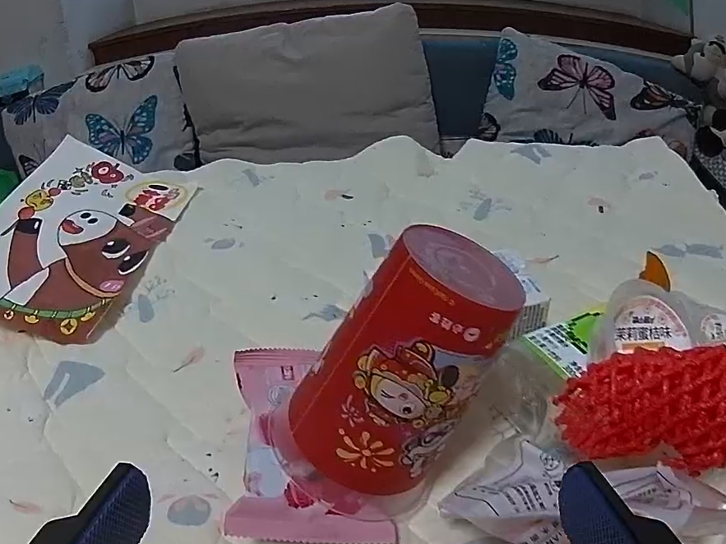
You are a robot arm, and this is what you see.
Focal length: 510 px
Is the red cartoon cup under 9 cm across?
yes

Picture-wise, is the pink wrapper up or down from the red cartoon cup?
down

